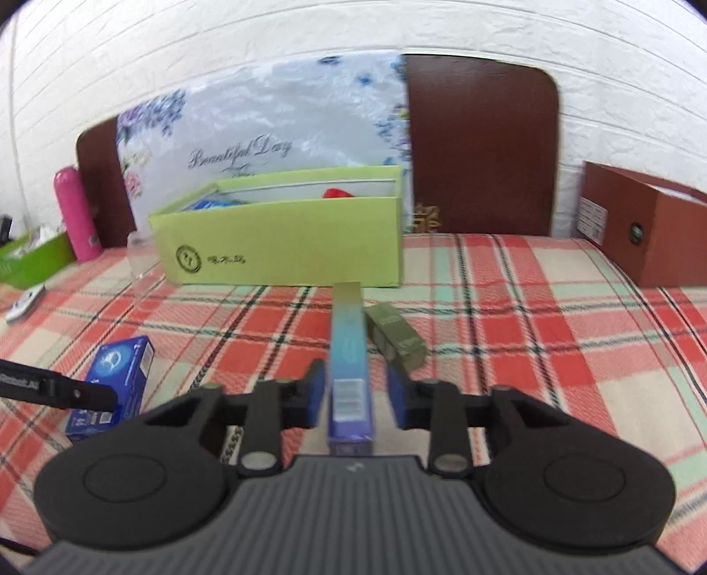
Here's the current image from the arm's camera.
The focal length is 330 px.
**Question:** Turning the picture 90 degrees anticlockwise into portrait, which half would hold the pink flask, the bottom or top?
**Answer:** Bottom.

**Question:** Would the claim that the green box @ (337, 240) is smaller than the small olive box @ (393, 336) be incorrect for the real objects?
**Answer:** Yes.

